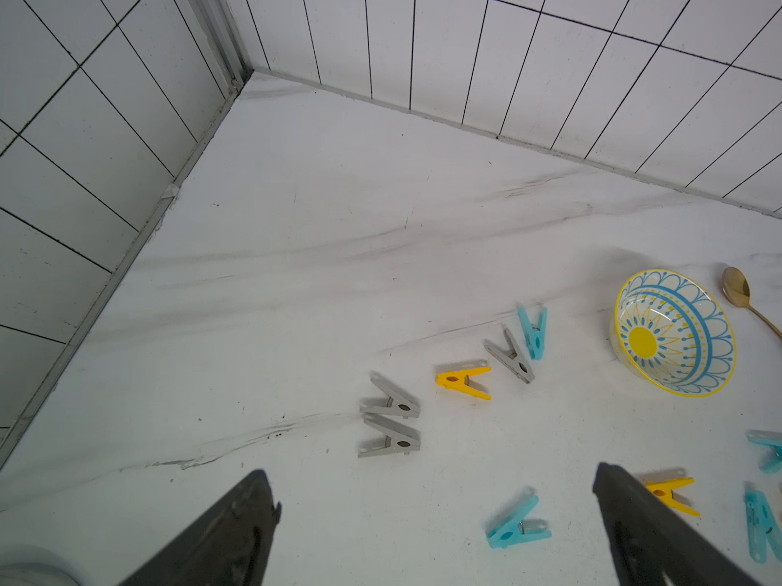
I need to move sideways to line up with the yellow plastic clothespin near <454, 379>, and the move is 30 millimetres right.
Measured sideways from the fingers, the position of the bowl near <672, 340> is 270 millimetres right.
The yellow plastic clothespin near <454, 379> lies ahead of the gripper tips, along the gripper axis, by 194 millimetres.
The camera is separated from the teal-blue plastic clothespin near <532, 332> by 351 millimetres.
To line the gripper up with the teal-blue plastic clothespin near <532, 332>, it needs to move 115 millimetres right.
Projected onto the approach axis, the distance from the fingertips to the bowl comes to 237 millimetres.
